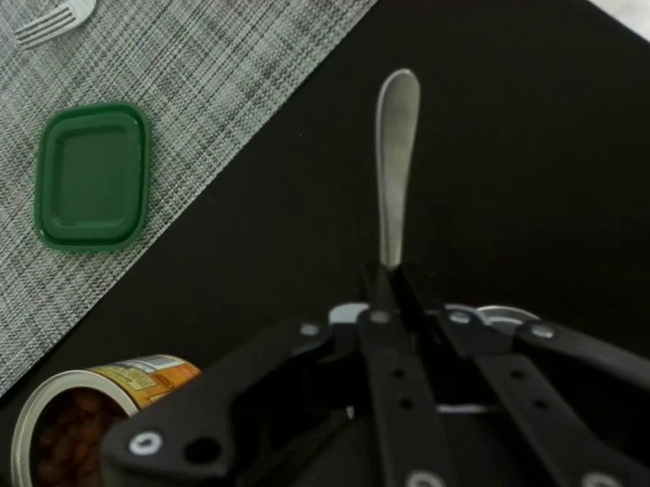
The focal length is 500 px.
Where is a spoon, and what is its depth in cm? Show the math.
Location: (397, 148)
Endpoints: (375, 166), (410, 170)
Size in the image = √((410 − 375)² + (170 − 166)²) = 35 px
Physical size ≈ 1.2 cm
Distance = focal length × physical size / size in the image = 500 × 1.2 / 35 = 17.1 cm
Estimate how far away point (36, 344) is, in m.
0.326
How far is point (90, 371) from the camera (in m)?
0.223
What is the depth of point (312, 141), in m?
0.260
